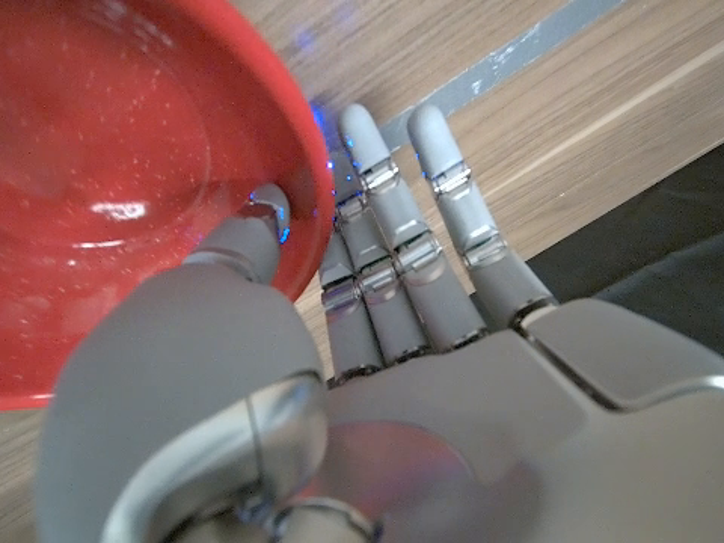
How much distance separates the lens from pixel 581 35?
0.183 meters

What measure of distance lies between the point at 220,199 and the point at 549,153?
23.3 centimetres

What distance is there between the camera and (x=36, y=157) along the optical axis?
12.5 cm

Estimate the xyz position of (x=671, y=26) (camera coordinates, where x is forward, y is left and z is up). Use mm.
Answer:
(206, -189, 137)

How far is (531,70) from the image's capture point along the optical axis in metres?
0.186

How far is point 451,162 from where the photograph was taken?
11.5 centimetres

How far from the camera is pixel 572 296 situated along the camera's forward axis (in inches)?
13.99

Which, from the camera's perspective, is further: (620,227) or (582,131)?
(620,227)

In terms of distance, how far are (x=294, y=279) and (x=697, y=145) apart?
1.483ft

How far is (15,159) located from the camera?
0.122 m

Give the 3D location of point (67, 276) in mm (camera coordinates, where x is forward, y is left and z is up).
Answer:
(141, 122, -2)

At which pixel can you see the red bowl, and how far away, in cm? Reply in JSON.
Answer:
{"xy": [59, 168], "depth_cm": 12.9}

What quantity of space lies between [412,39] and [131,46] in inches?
4.13

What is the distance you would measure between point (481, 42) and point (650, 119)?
0.212 meters

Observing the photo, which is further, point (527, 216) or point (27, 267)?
point (527, 216)

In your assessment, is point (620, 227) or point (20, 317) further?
point (620, 227)

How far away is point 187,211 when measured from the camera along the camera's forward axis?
0.146 m

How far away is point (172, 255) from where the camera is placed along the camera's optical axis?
0.150 meters
